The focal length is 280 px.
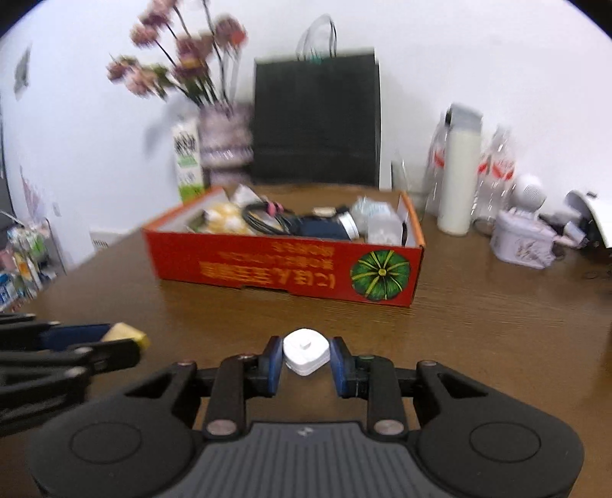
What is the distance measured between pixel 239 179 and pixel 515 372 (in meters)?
0.60

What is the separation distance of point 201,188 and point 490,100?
685mm

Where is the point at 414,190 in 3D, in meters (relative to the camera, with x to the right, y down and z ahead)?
(0.201, -0.160, 0.498)

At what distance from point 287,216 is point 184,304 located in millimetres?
219

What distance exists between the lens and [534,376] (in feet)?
0.61

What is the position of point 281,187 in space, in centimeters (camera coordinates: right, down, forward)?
(-4.7, -15.1, 47.4)

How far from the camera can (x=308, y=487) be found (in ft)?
0.13

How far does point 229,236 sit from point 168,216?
13.7 cm

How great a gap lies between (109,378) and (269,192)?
388mm

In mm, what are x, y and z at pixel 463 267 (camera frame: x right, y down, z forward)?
(218, -11, 358)

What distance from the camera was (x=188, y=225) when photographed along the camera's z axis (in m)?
0.39

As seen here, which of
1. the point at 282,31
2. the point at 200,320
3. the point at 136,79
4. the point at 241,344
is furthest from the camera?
the point at 282,31

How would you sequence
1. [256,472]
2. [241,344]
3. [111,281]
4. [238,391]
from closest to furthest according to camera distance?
1. [256,472]
2. [238,391]
3. [241,344]
4. [111,281]

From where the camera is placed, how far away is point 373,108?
1.384 ft

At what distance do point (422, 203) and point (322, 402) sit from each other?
44.7cm

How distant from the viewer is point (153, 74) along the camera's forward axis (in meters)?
0.41

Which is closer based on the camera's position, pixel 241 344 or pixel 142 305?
pixel 241 344

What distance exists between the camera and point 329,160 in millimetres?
500

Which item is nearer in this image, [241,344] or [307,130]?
[241,344]

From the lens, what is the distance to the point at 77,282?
34.4 centimetres

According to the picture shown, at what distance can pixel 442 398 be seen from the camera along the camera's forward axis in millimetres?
65

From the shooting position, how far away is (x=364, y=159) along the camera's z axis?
0.47 metres

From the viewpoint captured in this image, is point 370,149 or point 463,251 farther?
point 370,149
